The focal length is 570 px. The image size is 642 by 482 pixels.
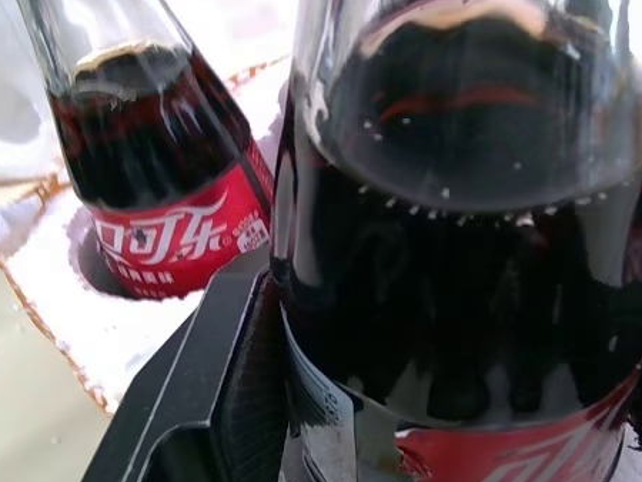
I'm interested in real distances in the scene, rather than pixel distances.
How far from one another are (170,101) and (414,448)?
105mm

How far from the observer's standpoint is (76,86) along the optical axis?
0.13m

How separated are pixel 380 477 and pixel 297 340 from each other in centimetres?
2.0

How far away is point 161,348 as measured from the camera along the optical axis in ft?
0.22

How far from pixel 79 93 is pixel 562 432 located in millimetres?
123

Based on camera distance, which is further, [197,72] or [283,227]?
[197,72]

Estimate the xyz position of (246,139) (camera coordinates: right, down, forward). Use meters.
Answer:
(-0.020, -0.028, 0.158)

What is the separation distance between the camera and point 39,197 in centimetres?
17.3

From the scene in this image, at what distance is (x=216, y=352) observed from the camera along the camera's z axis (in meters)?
0.07

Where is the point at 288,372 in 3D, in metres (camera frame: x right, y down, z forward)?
(-0.004, 0.017, 0.074)

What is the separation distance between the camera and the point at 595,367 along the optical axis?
60mm

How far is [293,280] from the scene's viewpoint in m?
0.07

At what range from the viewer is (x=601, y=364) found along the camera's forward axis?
6.0 cm

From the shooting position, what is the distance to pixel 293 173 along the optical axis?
63 mm

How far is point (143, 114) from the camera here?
0.444ft

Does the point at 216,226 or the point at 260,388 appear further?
the point at 216,226

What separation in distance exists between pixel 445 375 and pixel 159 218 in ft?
0.33

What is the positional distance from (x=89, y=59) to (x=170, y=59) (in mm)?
18

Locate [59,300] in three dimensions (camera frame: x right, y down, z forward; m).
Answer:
(-0.064, 0.014, 0.143)

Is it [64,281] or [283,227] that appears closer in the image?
[283,227]

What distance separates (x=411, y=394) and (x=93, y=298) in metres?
0.11
